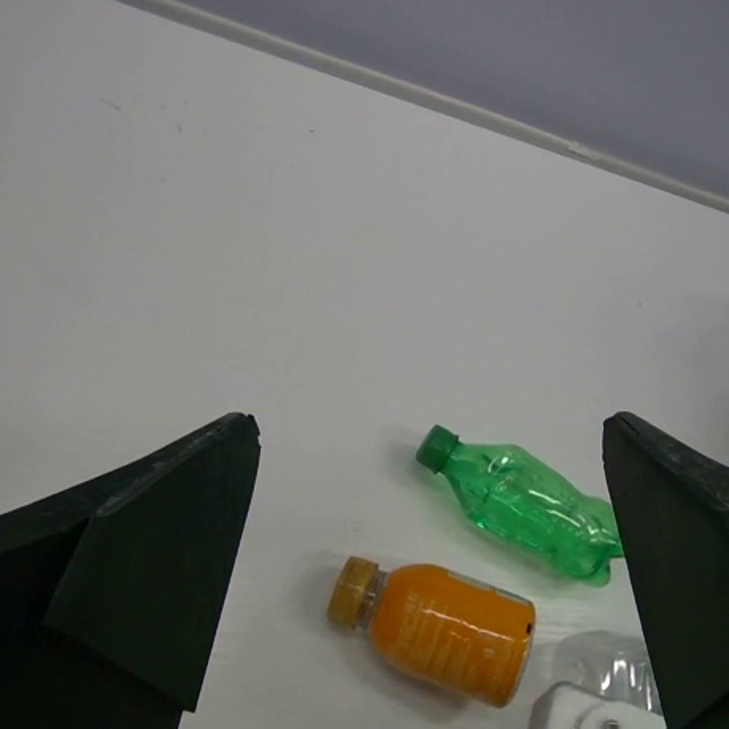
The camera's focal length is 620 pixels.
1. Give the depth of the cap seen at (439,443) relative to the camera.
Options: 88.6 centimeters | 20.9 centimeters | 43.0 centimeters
43.0 centimeters
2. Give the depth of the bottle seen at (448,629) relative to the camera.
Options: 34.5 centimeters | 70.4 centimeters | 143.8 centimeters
34.5 centimeters
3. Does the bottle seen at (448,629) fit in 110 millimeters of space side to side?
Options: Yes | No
Yes
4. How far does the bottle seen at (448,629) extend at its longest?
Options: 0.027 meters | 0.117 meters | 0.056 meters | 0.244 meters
0.117 meters
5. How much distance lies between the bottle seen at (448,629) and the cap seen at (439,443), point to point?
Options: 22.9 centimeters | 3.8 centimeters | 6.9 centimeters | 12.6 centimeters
12.6 centimeters
